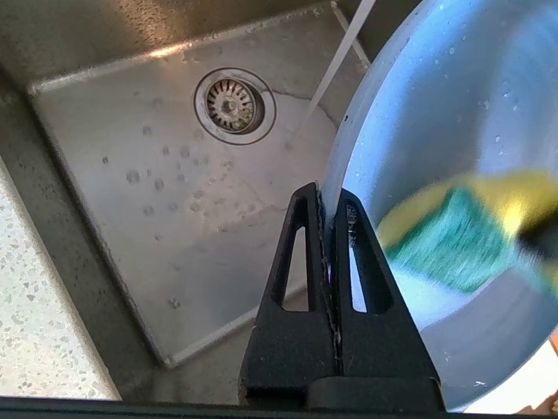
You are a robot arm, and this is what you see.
i need the depth for pixel column 222, row 49
Give it in millimeters. Reply in plain English.
Looks like 530 mm.
What's the camera depth reading for the sink located at column 154, row 192 in millimeters? Reply in plain English.
Approximately 468 mm.
From the sink located at column 154, row 192, how far is pixel column 193, row 352 in millimeters? Reply in plain English.
Best guess: 200 mm.
Taking depth into account, what's the distance between pixel column 69, row 106 and pixel column 301, row 24 in millimeters? Reply in plain English.
It comes to 352 mm.
What's the range from the camera to pixel column 107, row 157 in millimeters? Reply in plain English.
452 mm.
What's the distance to pixel column 69, row 106 from the camera position in millimeters? Reply in plain English.
Depth: 446 mm.
How far are pixel column 107, row 157 and pixel column 76, row 67 from each other in millimeters? Reply in plain English.
Straight line: 112 mm.
what is distance of pixel column 76, row 67 to the camera
Give it in millimeters. Reply in plain English.
Pixel column 76, row 67 sits about 448 mm away.
